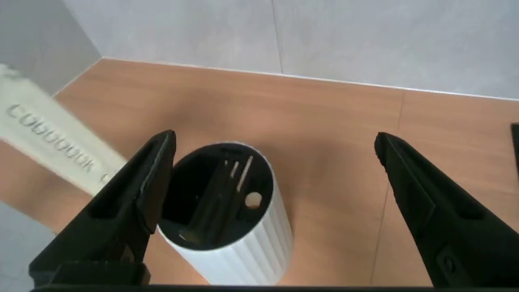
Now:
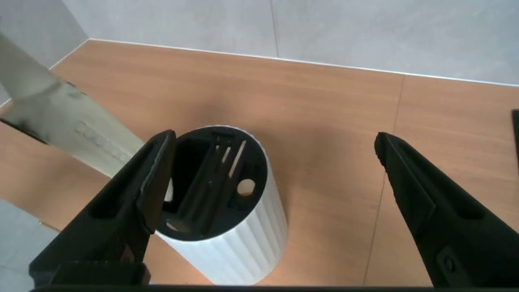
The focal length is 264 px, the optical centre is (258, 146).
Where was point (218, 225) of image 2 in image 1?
[227, 236]
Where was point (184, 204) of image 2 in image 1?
[195, 217]
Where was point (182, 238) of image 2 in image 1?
[193, 248]
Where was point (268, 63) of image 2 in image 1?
[272, 79]
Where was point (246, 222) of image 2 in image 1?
[253, 233]
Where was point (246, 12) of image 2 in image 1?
[252, 32]
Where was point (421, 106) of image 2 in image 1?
[422, 120]
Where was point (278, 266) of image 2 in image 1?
[284, 277]
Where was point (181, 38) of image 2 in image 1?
[189, 56]
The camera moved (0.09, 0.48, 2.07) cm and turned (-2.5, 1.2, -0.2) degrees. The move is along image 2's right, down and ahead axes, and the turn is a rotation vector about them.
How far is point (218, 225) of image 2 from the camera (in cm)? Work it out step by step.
In image 1: (227, 236)
Lens distortion: small
With the camera's turn undone = (227, 236) rotated by (2.5, -1.2, 0.2) degrees = (222, 223)
Parallax in x = 222 − 218 = 4 px, too small to triangulate
Depth ≈ 26.4 cm
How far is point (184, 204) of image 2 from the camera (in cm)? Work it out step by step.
In image 1: (195, 217)
Lens distortion: small
With the camera's turn undone = (195, 217) rotated by (2.5, -1.2, 0.2) degrees = (190, 205)
Parallax in x = 190 − 184 = 6 px, too small to triangulate
Depth ≈ 28.3 cm
